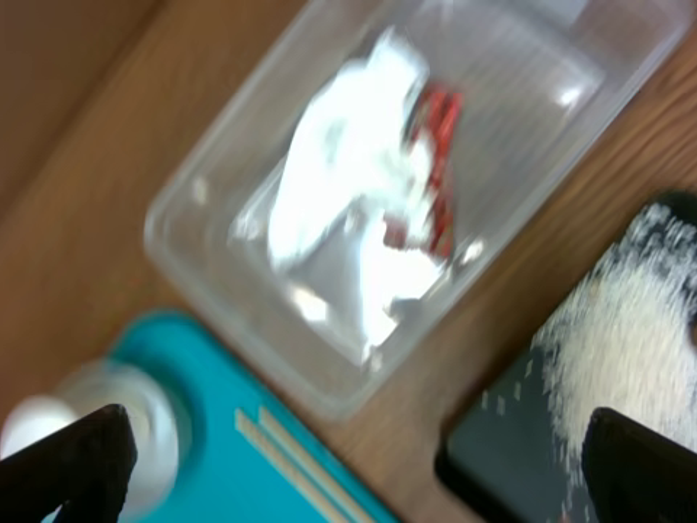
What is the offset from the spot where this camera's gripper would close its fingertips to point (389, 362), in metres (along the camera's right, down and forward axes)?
(0.033, 0.048, 0.289)

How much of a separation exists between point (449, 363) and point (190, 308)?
0.23m

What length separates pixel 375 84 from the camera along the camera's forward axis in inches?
14.19

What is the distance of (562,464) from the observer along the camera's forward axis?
1.167 ft

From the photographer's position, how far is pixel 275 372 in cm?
40.2

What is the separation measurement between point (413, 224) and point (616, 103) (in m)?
0.19

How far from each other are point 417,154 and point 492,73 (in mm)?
99

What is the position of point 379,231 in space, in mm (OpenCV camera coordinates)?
(26, -24, 384)

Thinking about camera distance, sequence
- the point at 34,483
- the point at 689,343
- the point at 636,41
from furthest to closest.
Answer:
the point at 689,343
the point at 636,41
the point at 34,483

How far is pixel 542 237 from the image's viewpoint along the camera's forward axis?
364mm

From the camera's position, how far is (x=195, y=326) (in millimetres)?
414

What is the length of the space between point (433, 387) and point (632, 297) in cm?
16.5

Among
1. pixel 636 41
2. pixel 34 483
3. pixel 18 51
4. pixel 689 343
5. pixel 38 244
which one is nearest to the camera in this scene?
pixel 34 483

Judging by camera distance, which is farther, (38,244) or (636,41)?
(38,244)

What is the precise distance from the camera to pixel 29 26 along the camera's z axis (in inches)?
14.16

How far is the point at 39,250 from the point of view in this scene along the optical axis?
1.479 ft

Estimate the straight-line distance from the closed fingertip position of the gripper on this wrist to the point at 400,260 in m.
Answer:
0.29

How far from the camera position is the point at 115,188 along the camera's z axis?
43.6 cm

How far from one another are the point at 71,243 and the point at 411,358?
33.2cm

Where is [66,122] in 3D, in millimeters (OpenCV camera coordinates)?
(-266, -131, 445)

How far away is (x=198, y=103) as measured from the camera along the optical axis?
0.42 meters

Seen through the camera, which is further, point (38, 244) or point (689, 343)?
point (38, 244)

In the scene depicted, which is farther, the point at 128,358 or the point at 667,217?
the point at 128,358

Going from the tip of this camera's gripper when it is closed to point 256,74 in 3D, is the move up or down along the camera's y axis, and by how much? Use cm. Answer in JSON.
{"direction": "up", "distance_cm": 15.4}

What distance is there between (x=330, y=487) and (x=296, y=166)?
0.864ft

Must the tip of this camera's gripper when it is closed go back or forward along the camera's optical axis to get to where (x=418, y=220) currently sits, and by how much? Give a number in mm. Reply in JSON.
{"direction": "forward", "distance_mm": 226}

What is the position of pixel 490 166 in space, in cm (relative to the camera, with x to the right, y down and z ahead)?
(11.2, -7.5, 37.0)
